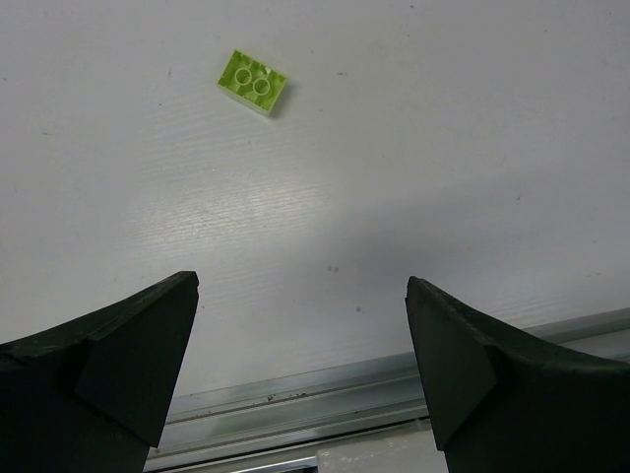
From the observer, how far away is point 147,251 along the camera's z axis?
0.328 meters

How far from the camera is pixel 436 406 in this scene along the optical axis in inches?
4.40

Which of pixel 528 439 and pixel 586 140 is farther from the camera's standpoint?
pixel 586 140

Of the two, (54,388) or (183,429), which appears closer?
(54,388)

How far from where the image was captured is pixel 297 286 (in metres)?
0.327

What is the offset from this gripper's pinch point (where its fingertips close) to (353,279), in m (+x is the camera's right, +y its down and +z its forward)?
(0.039, 0.016, 0.176)

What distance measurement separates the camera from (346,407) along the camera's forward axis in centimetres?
33.8

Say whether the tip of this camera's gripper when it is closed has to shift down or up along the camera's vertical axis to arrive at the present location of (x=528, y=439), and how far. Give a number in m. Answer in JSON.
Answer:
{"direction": "down", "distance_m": 0.018}

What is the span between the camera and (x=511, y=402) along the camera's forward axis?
0.070 meters

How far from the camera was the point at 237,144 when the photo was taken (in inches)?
12.61

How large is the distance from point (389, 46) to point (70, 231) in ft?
1.014

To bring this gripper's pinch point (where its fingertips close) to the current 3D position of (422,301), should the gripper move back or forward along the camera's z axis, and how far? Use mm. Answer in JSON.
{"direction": "back", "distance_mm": 23}

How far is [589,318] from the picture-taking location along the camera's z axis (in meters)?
0.325

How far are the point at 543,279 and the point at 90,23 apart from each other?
1.425 feet

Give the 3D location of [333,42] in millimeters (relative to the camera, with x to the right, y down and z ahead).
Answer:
(15, -161, 314)

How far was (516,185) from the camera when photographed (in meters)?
0.317

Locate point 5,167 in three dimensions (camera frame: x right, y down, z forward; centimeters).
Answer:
(-26.4, -6.2, 32.6)

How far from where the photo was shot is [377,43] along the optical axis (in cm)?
31.3

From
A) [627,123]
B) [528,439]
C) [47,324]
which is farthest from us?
[47,324]

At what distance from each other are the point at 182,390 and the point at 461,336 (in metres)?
0.304

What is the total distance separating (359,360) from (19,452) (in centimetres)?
28.7

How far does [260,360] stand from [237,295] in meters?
0.059

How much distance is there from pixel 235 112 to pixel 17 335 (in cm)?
27.2

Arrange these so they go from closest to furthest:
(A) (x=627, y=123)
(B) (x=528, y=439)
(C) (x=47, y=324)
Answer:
(B) (x=528, y=439) < (A) (x=627, y=123) < (C) (x=47, y=324)

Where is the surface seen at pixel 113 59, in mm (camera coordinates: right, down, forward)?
(-168, -150, 318)

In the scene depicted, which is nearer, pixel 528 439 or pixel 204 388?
pixel 528 439

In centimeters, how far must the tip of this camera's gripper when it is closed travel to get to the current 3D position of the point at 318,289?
17.9
